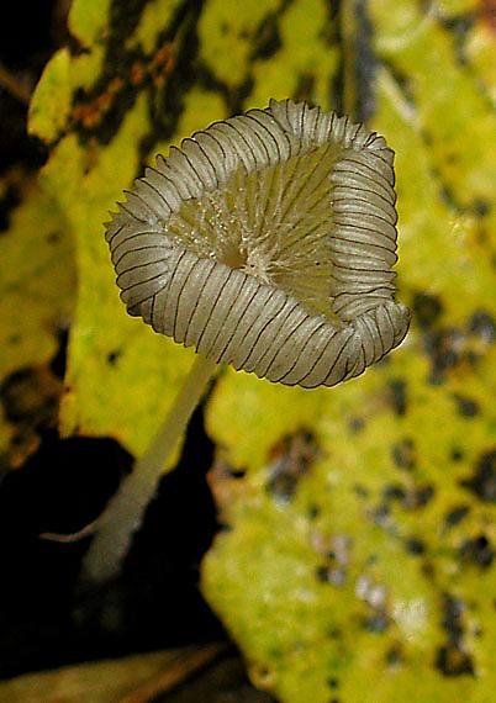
Measured point to point, pixel x=146, y=387 and the mushroom seen at x=258, y=267 are 2 cm apart.
Measured point to point, pixel x=294, y=437 and the mushroom stem seen at x=143, y=482 are 1 cm apart.
The mushroom seen at x=258, y=267 has a depth from the camera of 10 cm.
From the lens, pixel x=38, y=571 is about 12 cm away.
The distance from the camera to the mushroom stem seen at x=143, y=482 is 11 cm.
Pixel x=85, y=254 is at a depth of 11 cm.
Pixel x=294, y=437 lies at roughly 12 cm from the camera.
